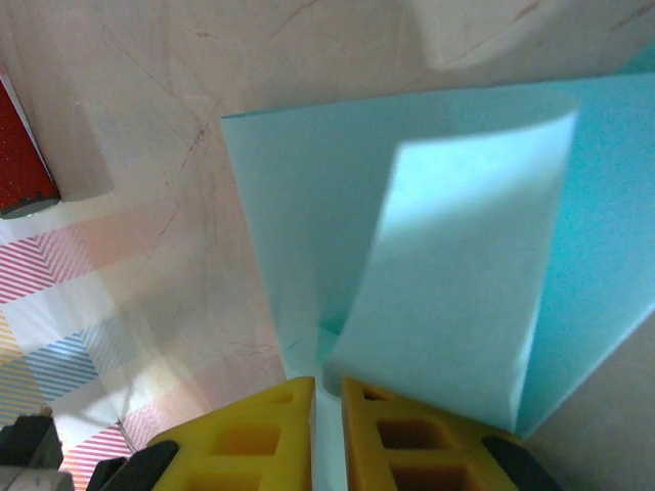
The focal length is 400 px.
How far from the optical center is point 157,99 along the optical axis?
11.5 centimetres

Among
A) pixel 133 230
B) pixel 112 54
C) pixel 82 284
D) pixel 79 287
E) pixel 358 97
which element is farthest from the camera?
pixel 79 287

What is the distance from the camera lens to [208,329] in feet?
0.507

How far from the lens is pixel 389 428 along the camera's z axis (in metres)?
0.070

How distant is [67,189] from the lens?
262 millimetres

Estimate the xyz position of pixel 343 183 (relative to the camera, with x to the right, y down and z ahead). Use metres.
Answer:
(0.004, -0.011, 0.070)

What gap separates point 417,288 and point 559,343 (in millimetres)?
21

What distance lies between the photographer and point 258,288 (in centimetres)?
11.1

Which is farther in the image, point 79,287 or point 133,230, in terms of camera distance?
point 79,287

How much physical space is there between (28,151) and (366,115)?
0.302m

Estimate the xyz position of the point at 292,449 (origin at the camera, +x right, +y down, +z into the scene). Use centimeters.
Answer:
(-0.5, 3.1, 6.2)

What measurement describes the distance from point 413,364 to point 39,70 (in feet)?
0.775

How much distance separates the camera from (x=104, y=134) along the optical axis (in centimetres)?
16.3

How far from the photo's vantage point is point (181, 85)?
102 millimetres

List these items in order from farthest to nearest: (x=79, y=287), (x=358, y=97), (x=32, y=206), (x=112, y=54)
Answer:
(x=79, y=287)
(x=32, y=206)
(x=112, y=54)
(x=358, y=97)

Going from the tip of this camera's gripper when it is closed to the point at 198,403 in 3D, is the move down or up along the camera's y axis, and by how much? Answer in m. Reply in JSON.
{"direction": "down", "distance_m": 0.047}

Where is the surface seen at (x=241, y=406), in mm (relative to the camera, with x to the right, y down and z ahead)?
(-16, 30, 76)

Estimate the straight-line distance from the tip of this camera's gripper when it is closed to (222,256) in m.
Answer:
0.053

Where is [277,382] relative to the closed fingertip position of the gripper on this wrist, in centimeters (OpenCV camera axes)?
(-1.5, 0.7, 3.2)

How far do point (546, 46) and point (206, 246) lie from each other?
0.106 meters

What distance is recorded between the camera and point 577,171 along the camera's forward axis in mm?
43

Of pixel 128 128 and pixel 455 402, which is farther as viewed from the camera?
pixel 128 128

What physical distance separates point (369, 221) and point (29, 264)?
2.470ft

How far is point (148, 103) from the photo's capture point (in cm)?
12.1

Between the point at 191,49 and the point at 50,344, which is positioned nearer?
the point at 191,49

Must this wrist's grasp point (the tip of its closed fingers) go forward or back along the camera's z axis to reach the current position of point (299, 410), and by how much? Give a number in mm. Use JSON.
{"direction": "back", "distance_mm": 20}
